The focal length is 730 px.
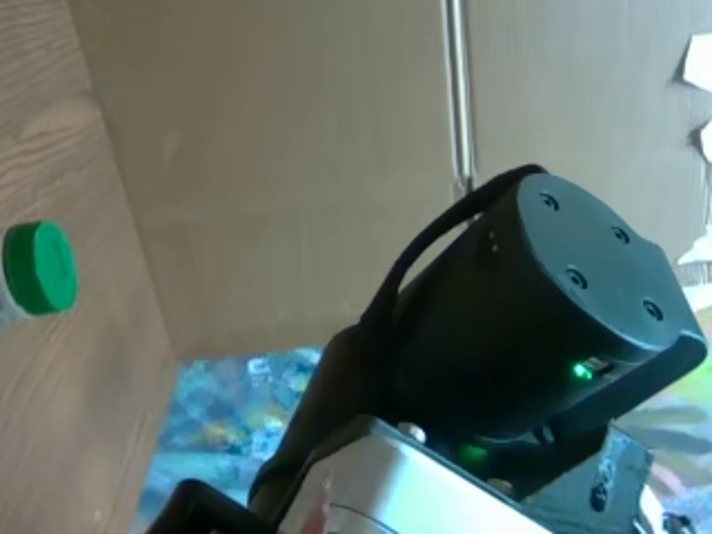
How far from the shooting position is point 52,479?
59.1 centimetres

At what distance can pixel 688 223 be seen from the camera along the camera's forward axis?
3.317ft

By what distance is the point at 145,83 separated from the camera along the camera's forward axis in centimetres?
87.2

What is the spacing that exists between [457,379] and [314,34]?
733 mm

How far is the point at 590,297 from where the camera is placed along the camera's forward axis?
18.0 centimetres

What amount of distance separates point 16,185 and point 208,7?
0.343m

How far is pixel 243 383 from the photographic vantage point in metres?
1.029

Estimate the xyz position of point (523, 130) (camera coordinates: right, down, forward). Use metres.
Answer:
(0.201, -0.166, 0.932)

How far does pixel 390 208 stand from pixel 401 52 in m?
0.188

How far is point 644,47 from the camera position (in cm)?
91.8

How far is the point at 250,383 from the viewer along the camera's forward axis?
3.378 feet

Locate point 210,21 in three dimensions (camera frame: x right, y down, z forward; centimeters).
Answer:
(-17.2, -28.7, 85.0)

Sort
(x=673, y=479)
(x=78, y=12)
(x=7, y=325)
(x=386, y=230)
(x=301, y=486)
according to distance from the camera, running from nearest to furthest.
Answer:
(x=301, y=486)
(x=7, y=325)
(x=78, y=12)
(x=386, y=230)
(x=673, y=479)

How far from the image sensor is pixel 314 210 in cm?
93.7

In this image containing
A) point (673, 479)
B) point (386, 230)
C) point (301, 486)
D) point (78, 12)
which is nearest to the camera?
point (301, 486)

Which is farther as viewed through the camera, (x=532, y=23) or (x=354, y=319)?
(x=354, y=319)

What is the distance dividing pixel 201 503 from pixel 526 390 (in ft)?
0.288

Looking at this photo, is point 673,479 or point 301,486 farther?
point 673,479

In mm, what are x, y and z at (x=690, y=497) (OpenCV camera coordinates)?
(527, 368, 1198)

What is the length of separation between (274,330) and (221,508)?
835 millimetres

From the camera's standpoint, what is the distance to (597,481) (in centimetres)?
24.3

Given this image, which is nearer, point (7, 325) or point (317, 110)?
point (7, 325)

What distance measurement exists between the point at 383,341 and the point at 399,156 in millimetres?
724
